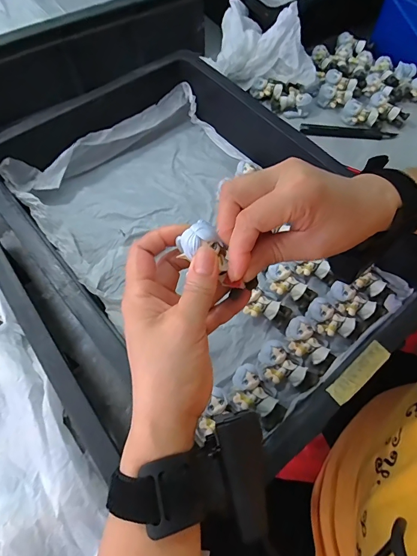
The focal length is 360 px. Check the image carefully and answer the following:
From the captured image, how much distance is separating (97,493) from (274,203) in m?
0.258

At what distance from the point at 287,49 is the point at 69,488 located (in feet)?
1.966

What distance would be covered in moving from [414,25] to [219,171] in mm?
355

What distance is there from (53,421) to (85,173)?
13.29 inches

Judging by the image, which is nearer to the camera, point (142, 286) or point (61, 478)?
point (142, 286)

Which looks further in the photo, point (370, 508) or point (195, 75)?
point (195, 75)

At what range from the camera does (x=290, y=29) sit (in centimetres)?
51.9

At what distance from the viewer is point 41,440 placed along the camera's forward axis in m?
0.293

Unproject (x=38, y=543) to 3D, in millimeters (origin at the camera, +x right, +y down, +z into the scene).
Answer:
(-121, 190, 269)

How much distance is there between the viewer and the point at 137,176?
510 millimetres

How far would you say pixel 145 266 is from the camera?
9.63 inches

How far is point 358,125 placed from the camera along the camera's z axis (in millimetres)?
532

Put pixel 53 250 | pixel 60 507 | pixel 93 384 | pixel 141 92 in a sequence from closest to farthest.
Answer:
1. pixel 60 507
2. pixel 93 384
3. pixel 53 250
4. pixel 141 92

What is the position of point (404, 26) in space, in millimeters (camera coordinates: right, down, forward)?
(296, -379, 521)

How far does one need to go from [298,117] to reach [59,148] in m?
0.350

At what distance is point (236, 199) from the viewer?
0.231m

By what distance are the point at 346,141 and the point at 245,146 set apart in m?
0.165

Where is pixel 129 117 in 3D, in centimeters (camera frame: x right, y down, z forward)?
(-10.6, -21.8, 49.8)

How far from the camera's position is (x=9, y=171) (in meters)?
0.448

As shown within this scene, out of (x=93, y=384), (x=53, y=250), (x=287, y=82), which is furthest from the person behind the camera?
(x=287, y=82)

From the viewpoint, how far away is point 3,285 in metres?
0.335

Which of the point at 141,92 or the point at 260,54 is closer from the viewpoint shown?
the point at 141,92

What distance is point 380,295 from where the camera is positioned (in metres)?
0.398
